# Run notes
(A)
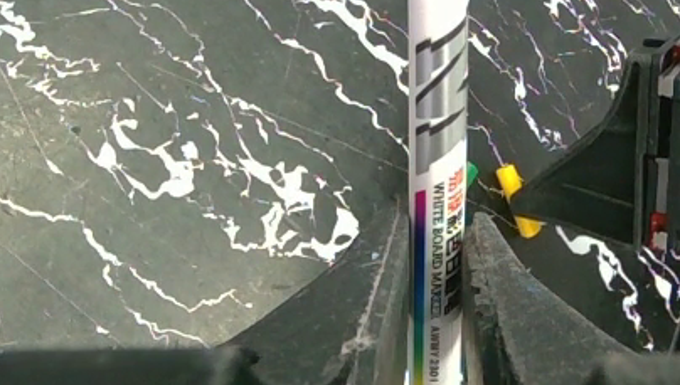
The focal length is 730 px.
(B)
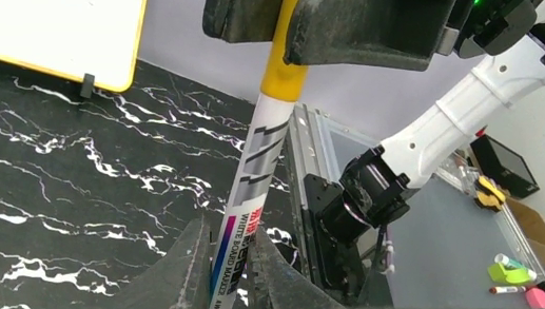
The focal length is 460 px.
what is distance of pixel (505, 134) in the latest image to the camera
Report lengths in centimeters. 293.0 centimeters
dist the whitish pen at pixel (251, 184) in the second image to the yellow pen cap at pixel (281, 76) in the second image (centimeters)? 3.0 centimeters
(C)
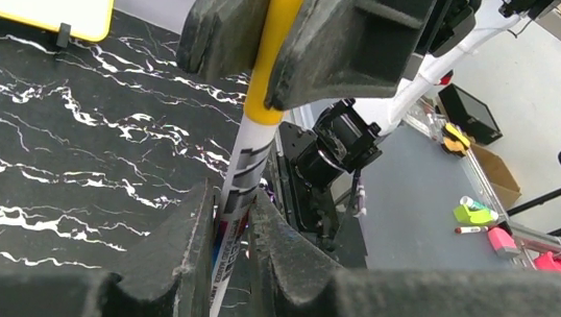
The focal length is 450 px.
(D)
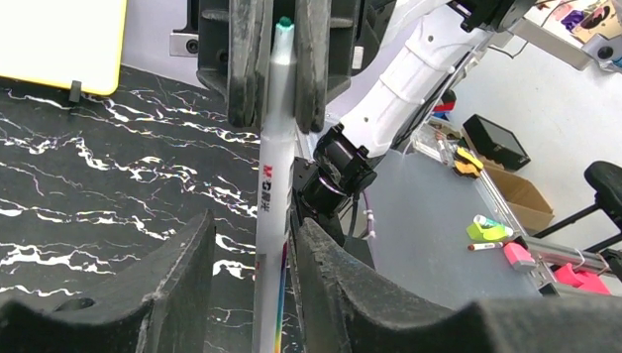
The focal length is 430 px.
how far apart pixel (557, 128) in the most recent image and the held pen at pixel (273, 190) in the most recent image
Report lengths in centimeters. 285.3 centimeters
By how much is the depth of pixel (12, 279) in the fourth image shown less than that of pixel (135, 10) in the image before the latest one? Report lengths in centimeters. 31.2 centimeters
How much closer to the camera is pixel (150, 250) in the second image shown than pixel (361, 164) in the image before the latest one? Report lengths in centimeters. 10.7 centimeters
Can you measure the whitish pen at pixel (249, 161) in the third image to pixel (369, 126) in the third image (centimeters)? 45.3 centimeters
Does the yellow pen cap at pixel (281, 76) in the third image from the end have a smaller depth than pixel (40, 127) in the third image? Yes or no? Yes
